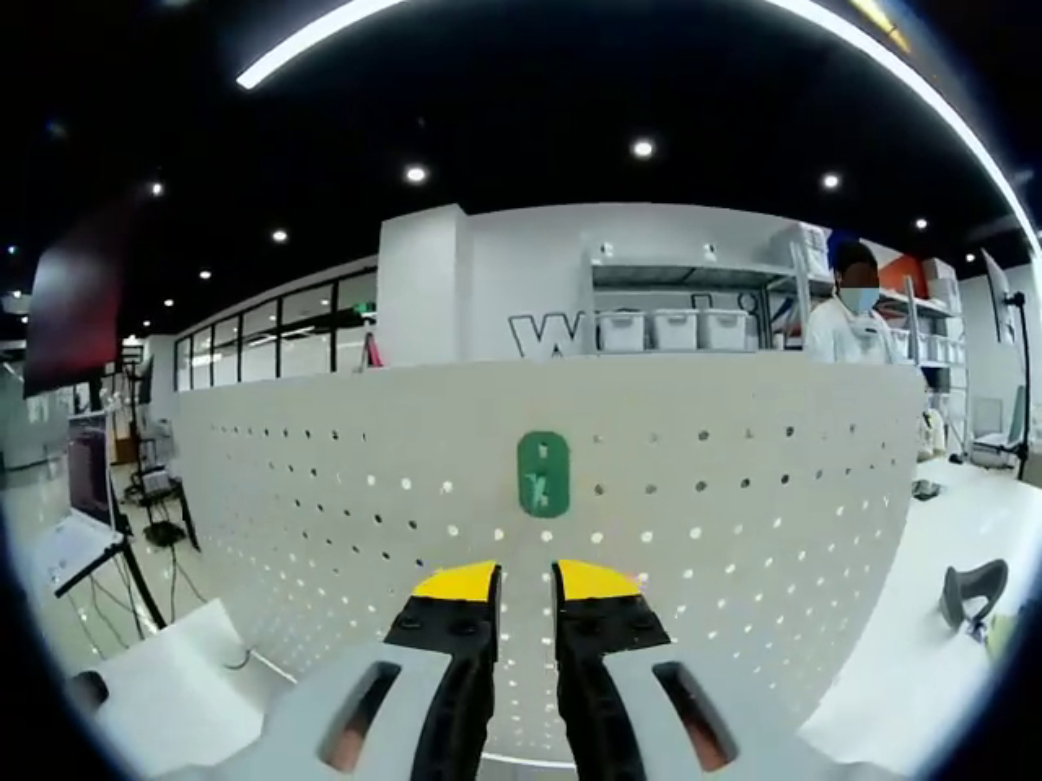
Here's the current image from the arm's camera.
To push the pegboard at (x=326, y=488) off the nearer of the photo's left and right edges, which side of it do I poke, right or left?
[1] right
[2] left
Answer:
[1]
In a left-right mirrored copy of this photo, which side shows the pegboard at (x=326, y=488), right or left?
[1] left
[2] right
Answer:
[2]
